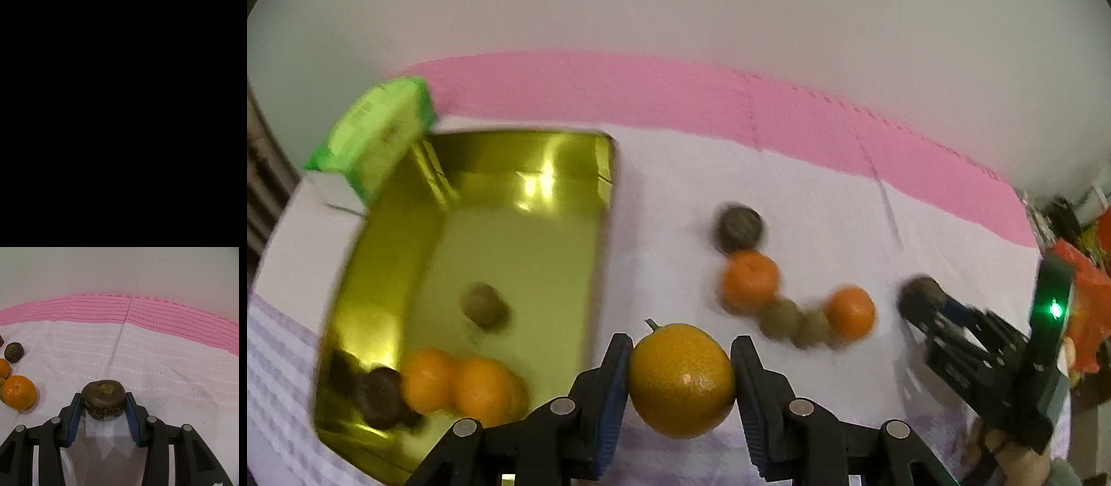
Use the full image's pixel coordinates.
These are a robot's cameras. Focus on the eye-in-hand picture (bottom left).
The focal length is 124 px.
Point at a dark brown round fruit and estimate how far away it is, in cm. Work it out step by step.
Position in the image: (103, 399)
Endpoints: (82, 404), (125, 391)
Apparent size = sqrt((125 - 82)^2 + (404 - 391)^2) = 45 px
Real size ≈ 3.9 cm
Distance = focal length * real size / apparent size = 124 * 3.9 / 45 = 10.7 cm
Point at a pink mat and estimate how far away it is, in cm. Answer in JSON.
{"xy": [124, 313], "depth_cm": 23.7}
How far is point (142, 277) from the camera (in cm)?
24.9
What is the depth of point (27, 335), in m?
0.224
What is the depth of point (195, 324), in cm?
20.7
